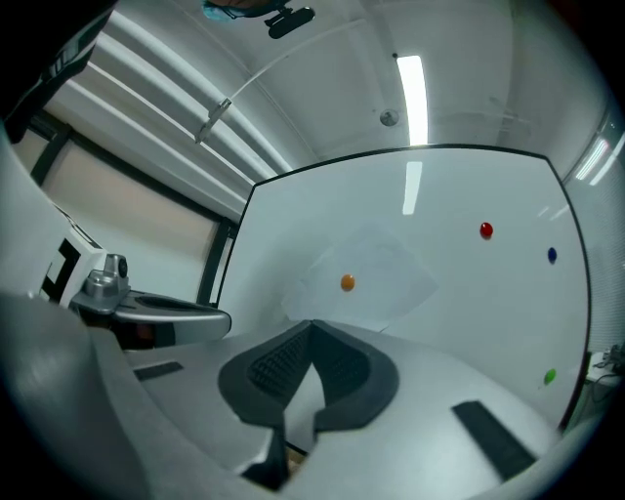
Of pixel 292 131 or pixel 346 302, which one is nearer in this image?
pixel 346 302

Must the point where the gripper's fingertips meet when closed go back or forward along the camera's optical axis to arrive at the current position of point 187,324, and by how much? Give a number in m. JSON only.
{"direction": "back", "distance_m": 0.018}

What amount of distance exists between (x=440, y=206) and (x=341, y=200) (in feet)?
0.823

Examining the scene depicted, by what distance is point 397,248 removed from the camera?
286 mm

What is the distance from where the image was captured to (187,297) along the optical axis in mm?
1073

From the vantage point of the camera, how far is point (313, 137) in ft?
5.713

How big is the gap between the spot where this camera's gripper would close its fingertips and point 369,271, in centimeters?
23.1

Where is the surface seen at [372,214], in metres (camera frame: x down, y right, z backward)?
(-0.080, 0.146, -0.340)

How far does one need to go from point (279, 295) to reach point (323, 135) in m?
2.113

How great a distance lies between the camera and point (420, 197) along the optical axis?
0.294 m

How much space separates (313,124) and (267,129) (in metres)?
0.606

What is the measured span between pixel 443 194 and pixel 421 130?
1504 mm

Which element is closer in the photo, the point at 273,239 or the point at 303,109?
the point at 273,239

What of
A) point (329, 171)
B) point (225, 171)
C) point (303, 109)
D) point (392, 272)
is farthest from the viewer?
point (303, 109)

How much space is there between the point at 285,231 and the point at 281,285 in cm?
16.6

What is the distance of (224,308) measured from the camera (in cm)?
47.9

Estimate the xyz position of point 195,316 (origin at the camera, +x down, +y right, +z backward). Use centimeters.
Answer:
(5.8, -9.7, -9.7)

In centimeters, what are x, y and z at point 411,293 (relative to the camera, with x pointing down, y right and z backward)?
(8.9, 18.9, -24.5)

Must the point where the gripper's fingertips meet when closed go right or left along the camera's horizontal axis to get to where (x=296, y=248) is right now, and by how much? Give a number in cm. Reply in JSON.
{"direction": "left", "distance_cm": 3.9}

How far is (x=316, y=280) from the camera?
35.0 centimetres

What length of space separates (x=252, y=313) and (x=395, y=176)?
0.568 m

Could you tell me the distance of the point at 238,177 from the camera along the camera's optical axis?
106.6 centimetres

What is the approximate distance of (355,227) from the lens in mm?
350

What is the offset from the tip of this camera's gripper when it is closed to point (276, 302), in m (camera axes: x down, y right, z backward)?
(0.098, -0.091, -0.276)

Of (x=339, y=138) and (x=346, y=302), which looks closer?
(x=346, y=302)

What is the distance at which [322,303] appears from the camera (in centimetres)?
32.3

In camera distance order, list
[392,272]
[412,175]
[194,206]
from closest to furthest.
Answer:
[392,272], [412,175], [194,206]
